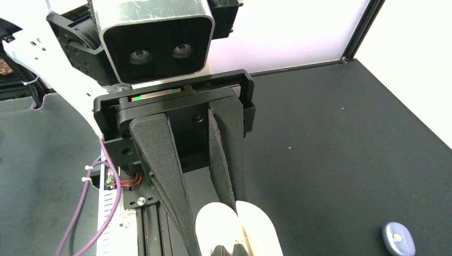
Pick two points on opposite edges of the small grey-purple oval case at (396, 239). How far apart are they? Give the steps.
True span ≈ 4.9 cm
Edges: (384, 239), (412, 239)
Apparent span = 412 − 384 = 28 px
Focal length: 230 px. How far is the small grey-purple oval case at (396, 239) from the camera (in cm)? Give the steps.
Depth = focal length × true span ÷ apparent span = 230 × 4.9 ÷ 28 = 40.2 cm
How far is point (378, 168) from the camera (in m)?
0.54
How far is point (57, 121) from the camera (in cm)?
58.5
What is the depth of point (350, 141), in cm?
58.6
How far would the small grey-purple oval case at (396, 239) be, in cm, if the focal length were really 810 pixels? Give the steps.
Depth = focal length × true span ÷ apparent span = 810 × 4.9 ÷ 28 = 141.8 cm
